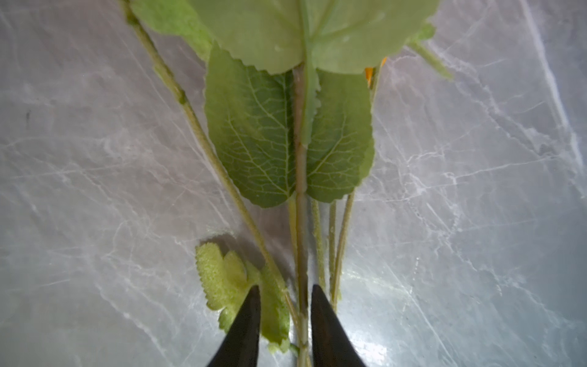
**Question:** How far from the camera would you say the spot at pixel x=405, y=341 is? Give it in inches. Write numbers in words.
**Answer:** five inches

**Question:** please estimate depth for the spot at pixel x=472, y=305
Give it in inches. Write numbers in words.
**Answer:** five inches

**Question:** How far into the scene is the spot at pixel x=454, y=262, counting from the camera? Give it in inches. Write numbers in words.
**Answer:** five inches

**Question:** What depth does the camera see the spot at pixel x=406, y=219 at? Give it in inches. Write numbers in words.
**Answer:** five inches

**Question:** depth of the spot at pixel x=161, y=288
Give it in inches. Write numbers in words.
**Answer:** five inches

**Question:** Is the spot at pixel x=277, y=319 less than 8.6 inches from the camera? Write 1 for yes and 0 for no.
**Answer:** 1

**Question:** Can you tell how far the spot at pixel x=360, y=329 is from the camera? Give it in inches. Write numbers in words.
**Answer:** five inches

